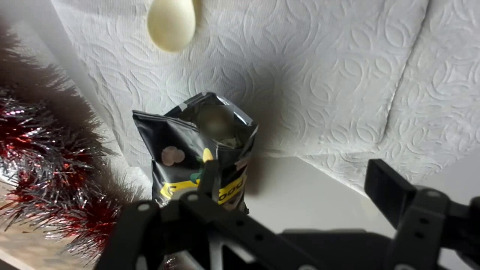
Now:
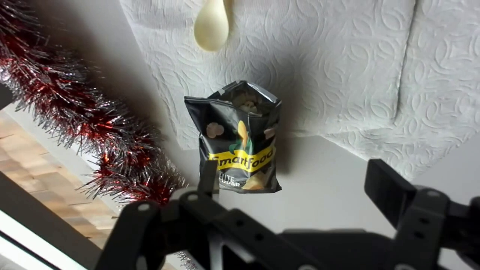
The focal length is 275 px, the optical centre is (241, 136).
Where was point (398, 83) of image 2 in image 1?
[389, 105]
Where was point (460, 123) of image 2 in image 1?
[443, 150]
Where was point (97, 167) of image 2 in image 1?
[12, 187]
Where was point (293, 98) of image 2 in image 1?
[271, 115]
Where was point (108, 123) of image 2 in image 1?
[24, 136]
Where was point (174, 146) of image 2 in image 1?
[120, 161]
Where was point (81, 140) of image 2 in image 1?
out of view
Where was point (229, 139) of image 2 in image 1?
[191, 168]
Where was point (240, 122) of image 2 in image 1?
[205, 149]
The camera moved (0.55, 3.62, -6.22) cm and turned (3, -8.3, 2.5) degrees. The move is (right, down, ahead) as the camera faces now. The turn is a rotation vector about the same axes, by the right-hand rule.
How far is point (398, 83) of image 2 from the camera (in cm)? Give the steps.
In image 1: (389, 105)
Lens distortion: small
Without the rotation = (389, 105) rotated by (-3, 8.3, -2.5) degrees = (443, 109)
Parallax in x = 443 − 398 = 45 px
Pixels from centre = 443 − 241 = 202 px
Depth = (focal length × move right − pixels from centre × move ahead) ÷ parallax = (275 × 0.55 − 202 × (-6.22)) ÷ 45 = (151.25 − (-1256.44)) ÷ 45 = 1407.69 ÷ 45 = 31.3 cm
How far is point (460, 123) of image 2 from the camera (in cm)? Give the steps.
In image 1: (443, 150)
Lens distortion: small
Without the rotation = (443, 150) rotated by (-3, 8.3, -2.5) degrees = (514, 156)
Parallax in x = 514 − 460 = 54 px
Pixels from centre = 514 − 241 = 273 px
Depth = (focal length × move right − pixels from centre × move ahead) ÷ parallax = (275 × 0.55 − 273 × (-6.22)) ÷ 54 = (151.25 − (-1698.06)) ÷ 54 = 1849.31 ÷ 54 = 34.2 cm
